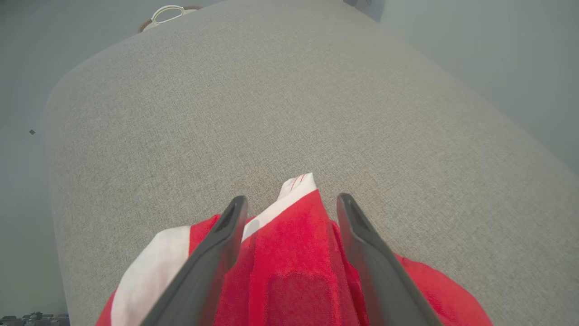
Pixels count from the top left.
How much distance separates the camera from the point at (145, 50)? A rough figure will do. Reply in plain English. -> As far as I can tell, the point at (145, 50) is 321 mm from the camera.
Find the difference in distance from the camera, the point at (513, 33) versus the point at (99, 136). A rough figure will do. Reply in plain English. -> Relative to the camera, the point at (513, 33) is deeper than the point at (99, 136) by 143 mm.
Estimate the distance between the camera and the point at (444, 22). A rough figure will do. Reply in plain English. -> Relative to the camera, the point at (444, 22) sits at a depth of 497 mm.
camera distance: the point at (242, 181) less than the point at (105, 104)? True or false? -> true
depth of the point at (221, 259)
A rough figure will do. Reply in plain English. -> Along the camera's viewing axis, the point at (221, 259) is 77 mm out.
